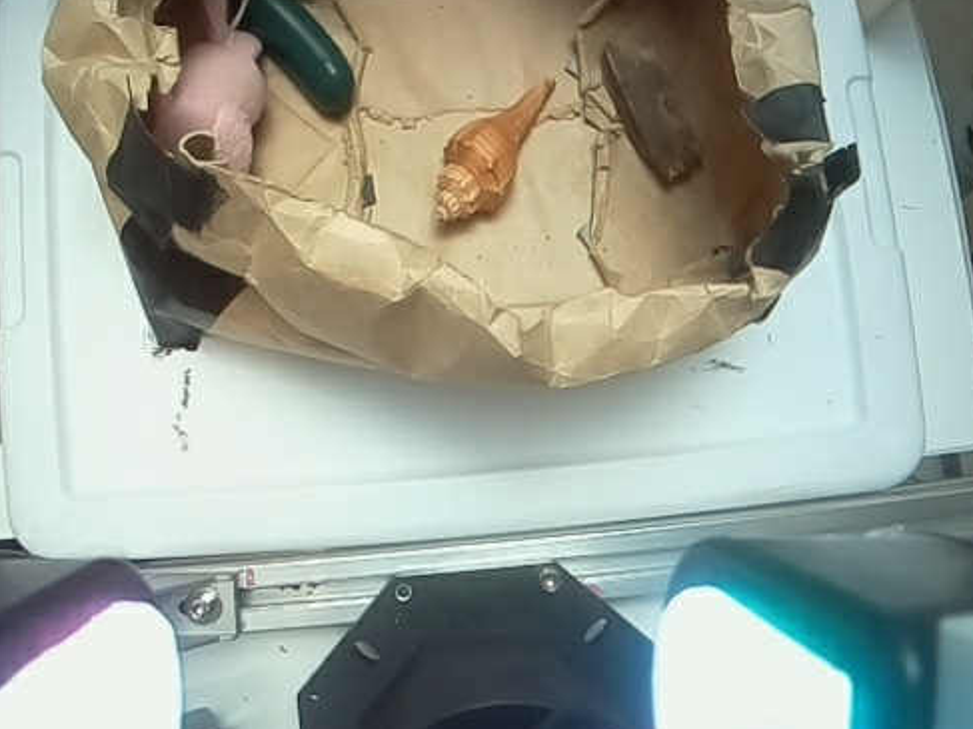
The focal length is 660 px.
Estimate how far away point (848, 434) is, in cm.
27.8
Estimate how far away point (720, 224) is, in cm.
28.5
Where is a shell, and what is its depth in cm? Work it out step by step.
Pixel: (492, 152)
Opposite edges: (456, 133), (517, 160)
Size in pixels = sqrt((517 - 456)^2 + (160 - 133)^2) = 67 px
True size ≈ 2.8 cm
Distance from the camera = focal length * true size / size in pixels = 660 * 2.8 / 67 = 27.6 cm
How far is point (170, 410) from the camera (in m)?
0.29
